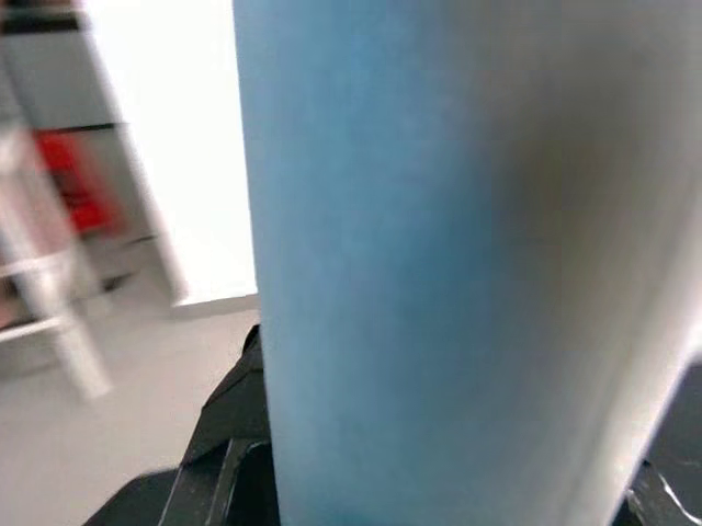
**Question:** Is the blue leg at (439, 263) less than 1 in away from where the picture was taken?
(1) No (2) Yes
**Answer:** 1

**Question:** Is distance camera to point (275, 35) smaller than 4 in?
(1) No (2) Yes
**Answer:** 2

**Question:** Where along the depth axis is point (490, 22), counting from the camera?
(1) 1.9 in (2) 1.3 in
**Answer:** 1

**Question:** Tell me the distance from the viewpoint to point (248, 435).
(1) 2.5 in (2) 1.7 in
**Answer:** 1

**Question:** Please give distance of the blue leg at (439, 263) from point (406, 143).
**Answer:** 0.5 in

**Question:** From the viewpoint of this shot, is point (406, 143) under 1 in away?
(1) No (2) Yes
**Answer:** 1

**Question:** Compute the depth of point (391, 61) in camera coordinates.
(1) 3.0 in (2) 1.9 in
**Answer:** 2

